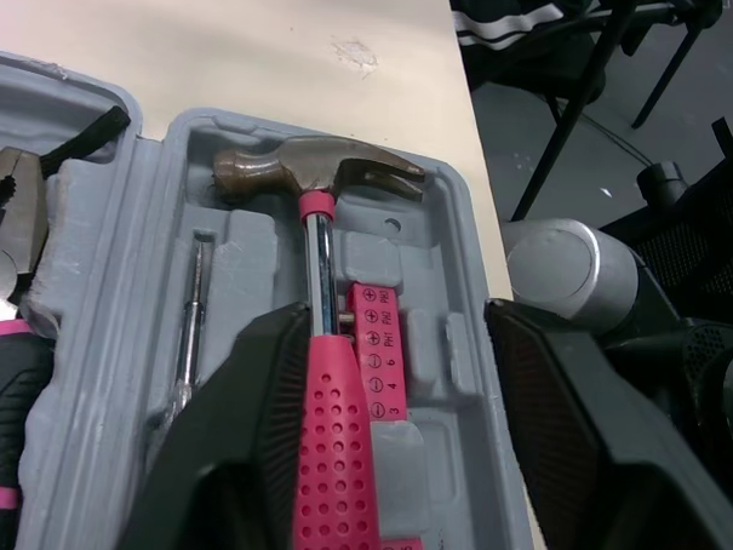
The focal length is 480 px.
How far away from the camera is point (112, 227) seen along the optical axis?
14.6 cm

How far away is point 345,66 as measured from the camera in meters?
0.233

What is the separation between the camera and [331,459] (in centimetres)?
12.9

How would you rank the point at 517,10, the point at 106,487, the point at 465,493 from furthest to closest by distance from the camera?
the point at 517,10
the point at 465,493
the point at 106,487

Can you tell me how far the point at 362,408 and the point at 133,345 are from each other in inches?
2.64

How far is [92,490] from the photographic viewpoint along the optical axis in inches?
4.55

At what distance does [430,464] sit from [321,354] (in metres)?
0.051

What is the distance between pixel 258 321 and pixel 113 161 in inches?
4.25

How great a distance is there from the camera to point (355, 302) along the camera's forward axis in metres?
0.161

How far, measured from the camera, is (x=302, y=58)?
8.90 inches

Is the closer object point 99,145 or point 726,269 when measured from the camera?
point 99,145

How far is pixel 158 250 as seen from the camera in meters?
0.148

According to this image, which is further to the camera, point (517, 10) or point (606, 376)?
point (517, 10)

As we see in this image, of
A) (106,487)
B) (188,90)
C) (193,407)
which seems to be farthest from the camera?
(188,90)

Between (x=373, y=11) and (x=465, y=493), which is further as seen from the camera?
(x=373, y=11)

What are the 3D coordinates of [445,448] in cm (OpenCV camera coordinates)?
(2.5, 5.7, 15.5)

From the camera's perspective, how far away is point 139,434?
122 mm

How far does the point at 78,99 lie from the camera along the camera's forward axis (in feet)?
0.542

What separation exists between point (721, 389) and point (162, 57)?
30.3 centimetres

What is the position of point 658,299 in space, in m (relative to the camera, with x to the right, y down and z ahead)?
(0.188, 0.016, 0.306)

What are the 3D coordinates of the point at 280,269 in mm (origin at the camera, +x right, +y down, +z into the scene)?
(-29, -2, 161)

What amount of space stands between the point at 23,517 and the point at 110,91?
0.444 feet

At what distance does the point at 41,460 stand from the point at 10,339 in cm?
3.2
